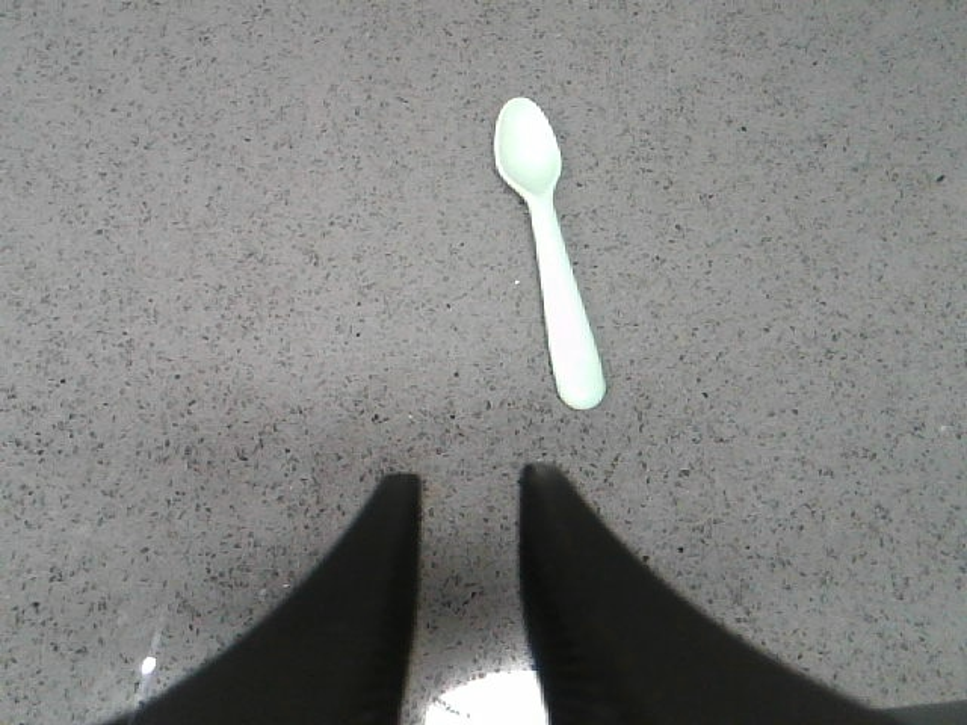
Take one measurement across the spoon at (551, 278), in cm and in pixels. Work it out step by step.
True size ≈ 15.9 cm
Edges: (516, 98), (578, 409)
Size in the image = sqrt((578 - 516)^2 + (409 - 98)^2) = 317 px
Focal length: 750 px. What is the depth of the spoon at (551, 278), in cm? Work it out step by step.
Distance from the camera = focal length * true size / size in the image = 750 * 15.9 / 317 = 37.6 cm
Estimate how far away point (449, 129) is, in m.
0.380
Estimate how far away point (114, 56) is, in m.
0.377
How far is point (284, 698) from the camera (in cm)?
6.1
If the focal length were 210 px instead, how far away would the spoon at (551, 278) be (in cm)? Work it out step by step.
Distance from the camera = focal length * true size / size in the image = 210 * 15.9 / 317 = 10.5 cm
